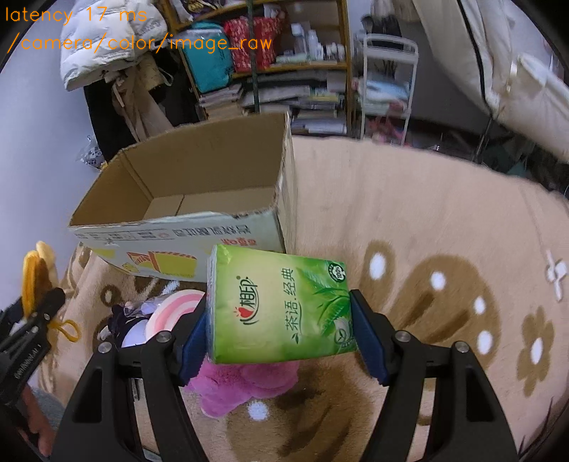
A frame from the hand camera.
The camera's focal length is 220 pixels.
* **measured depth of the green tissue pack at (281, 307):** 9 cm
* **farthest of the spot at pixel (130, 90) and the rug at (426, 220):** the spot at pixel (130, 90)
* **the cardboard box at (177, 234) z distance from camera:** 14 cm
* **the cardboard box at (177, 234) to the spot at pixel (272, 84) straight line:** 94 cm
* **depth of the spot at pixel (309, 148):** 34 cm
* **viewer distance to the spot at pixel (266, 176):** 27 cm
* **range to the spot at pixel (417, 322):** 17 cm
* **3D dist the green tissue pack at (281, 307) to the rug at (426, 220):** 24 cm
